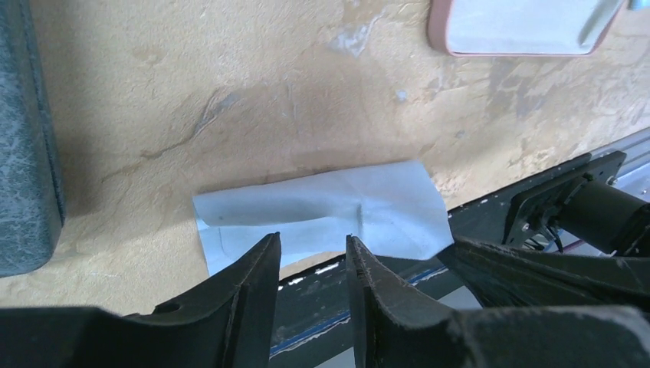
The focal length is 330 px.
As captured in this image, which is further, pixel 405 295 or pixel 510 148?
pixel 510 148

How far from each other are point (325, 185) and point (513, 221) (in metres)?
0.242

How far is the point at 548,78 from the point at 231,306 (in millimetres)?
282

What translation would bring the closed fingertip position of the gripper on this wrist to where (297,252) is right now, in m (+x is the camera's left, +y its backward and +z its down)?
(0.011, -0.045, 0.014)

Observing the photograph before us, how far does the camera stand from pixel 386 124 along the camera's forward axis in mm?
191

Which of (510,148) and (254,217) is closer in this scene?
(254,217)

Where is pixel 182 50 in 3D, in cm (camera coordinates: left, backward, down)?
(5.5, -12.1, -5.1)

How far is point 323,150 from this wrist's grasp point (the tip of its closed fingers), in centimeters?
5.3

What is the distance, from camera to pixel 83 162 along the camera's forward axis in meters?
0.123

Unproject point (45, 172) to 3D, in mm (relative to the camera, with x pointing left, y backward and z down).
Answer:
(83, -95, -4)

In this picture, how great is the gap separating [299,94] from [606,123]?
14.53 inches

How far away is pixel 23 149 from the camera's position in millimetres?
85

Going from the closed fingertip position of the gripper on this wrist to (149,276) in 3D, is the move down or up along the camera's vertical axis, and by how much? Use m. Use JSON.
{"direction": "down", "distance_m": 0.020}

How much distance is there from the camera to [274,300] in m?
0.131

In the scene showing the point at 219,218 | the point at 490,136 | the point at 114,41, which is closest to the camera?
the point at 114,41

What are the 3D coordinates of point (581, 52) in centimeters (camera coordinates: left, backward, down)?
(-18.1, -23.5, -9.7)

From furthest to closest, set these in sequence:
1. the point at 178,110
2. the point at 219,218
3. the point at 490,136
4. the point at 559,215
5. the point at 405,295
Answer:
the point at 559,215 → the point at 490,136 → the point at 219,218 → the point at 178,110 → the point at 405,295

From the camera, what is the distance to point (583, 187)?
0.343 m

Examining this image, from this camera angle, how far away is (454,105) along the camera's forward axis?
0.697ft

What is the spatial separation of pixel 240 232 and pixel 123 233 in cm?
5.2

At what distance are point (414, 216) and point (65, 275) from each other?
0.535 feet

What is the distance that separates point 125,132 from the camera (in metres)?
0.125

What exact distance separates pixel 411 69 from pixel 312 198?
0.089m

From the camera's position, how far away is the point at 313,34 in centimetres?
14.3

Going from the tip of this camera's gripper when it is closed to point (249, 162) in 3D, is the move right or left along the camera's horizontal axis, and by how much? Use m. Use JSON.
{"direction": "left", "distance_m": 0.031}

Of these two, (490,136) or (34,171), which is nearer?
(34,171)

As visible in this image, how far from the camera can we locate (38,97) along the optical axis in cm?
9.4
